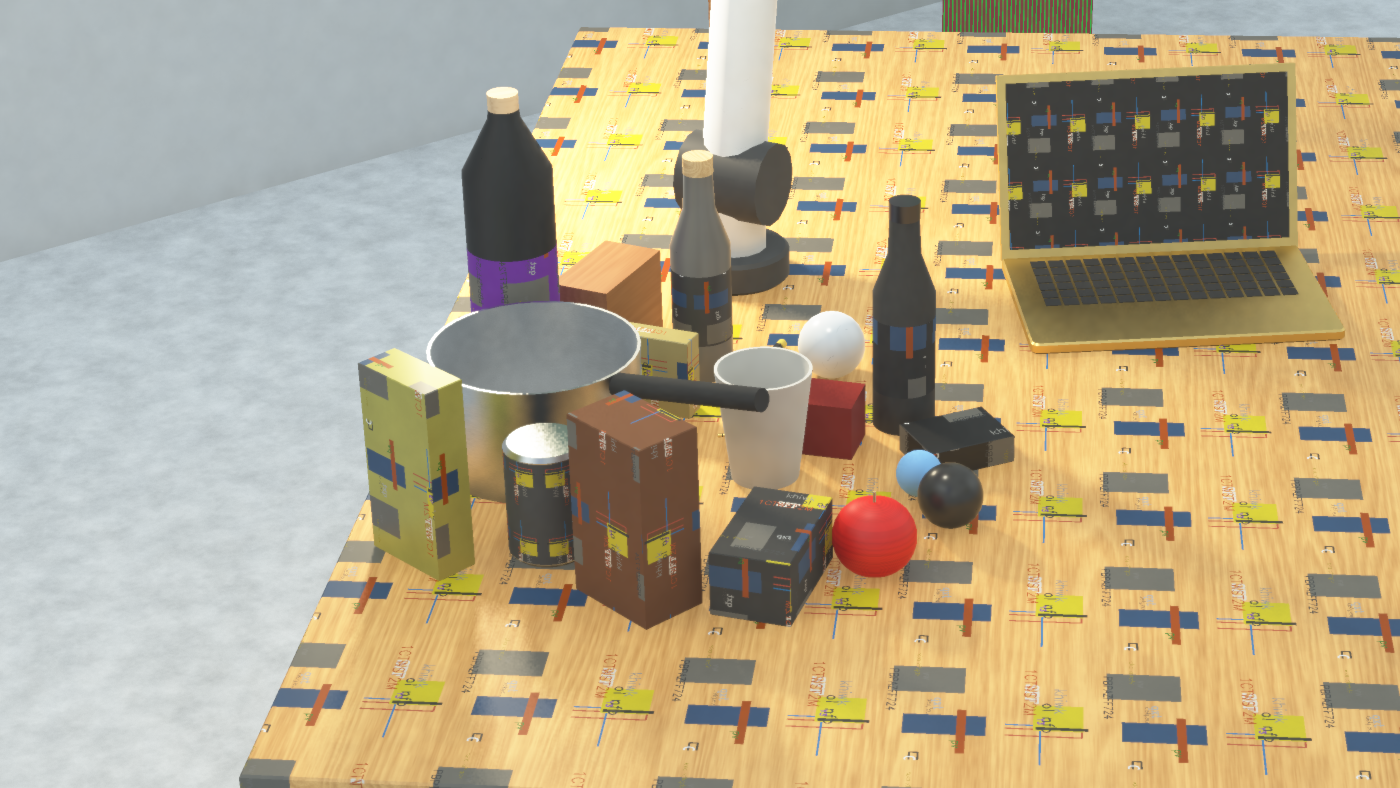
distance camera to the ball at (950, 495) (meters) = 2.53
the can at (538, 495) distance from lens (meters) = 2.48
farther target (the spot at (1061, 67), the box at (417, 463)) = spot at (1061, 67)
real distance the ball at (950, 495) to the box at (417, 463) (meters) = 0.47
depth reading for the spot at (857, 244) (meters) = 3.13
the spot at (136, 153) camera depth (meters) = 5.41
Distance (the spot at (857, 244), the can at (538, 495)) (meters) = 0.76
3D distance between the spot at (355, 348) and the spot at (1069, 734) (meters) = 2.85
